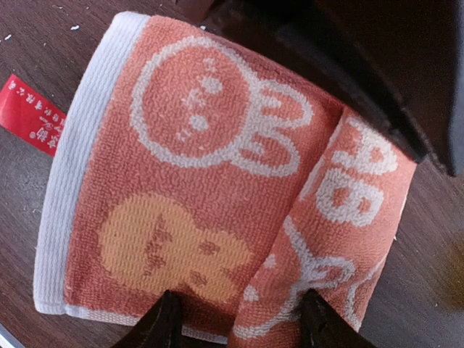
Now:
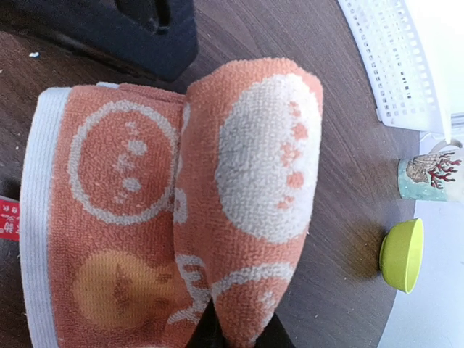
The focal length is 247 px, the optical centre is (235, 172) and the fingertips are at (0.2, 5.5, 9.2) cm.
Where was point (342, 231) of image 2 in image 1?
[439, 241]
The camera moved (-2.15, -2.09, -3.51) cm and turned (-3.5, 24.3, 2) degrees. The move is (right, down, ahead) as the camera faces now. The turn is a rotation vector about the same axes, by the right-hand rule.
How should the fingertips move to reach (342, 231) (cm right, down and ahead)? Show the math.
In image 1: (439, 241)
Lens distortion: too large to triangulate
Depth by eye ≈ 23.4 cm
Right of the camera ≈ 11.1 cm
Down from the camera ≈ 6.1 cm
From the fingertips = (right, down, depth) - fingertips = (11.1, 6.1, 23.4) - (0.2, 5.5, 9.2) = (10.9, 0.6, 14.2) cm
If I closed now, would that point be between the fingertips? no
